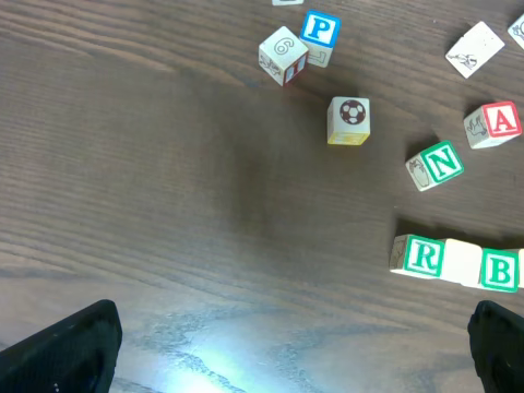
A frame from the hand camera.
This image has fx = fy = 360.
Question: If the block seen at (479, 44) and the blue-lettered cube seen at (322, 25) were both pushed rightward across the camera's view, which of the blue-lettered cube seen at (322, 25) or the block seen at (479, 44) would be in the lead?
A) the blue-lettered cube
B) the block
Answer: B)

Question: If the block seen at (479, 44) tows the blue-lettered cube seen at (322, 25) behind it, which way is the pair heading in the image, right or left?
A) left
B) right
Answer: B)

